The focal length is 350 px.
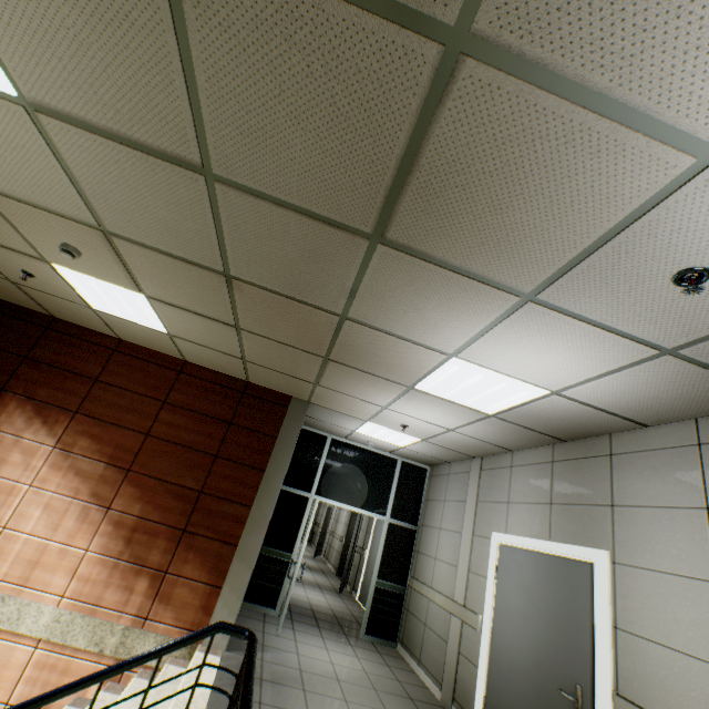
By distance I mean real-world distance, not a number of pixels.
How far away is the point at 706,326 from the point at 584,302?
64cm

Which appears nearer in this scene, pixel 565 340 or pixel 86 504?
pixel 565 340

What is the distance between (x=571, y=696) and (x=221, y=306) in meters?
4.74

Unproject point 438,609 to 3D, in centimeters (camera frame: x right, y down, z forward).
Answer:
(132, 403, 559)

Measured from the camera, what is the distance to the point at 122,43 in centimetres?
148

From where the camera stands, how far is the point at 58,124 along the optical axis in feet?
6.43

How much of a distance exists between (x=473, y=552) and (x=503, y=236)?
499 centimetres

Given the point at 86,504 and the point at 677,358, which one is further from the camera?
the point at 86,504

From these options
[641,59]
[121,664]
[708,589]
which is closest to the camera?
[641,59]

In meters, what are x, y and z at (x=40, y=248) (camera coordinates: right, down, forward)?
(-3.01, -1.01, 3.40)

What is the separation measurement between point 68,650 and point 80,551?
3.35 feet

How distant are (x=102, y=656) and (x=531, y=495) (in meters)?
5.44

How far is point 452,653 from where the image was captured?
486 centimetres

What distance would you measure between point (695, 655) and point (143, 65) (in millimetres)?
4719

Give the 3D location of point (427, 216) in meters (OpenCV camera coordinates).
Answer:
(0.38, -0.71, 1.84)

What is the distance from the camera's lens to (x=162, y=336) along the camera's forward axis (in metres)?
4.75

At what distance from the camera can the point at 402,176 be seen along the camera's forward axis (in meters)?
1.69

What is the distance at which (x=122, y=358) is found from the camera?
534 centimetres

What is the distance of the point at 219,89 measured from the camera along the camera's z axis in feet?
5.03

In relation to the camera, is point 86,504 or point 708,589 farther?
point 86,504

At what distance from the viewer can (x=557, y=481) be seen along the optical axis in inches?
162

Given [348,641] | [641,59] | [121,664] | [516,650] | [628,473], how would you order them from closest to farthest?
[641,59] < [121,664] < [628,473] < [516,650] < [348,641]

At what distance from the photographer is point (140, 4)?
133 cm
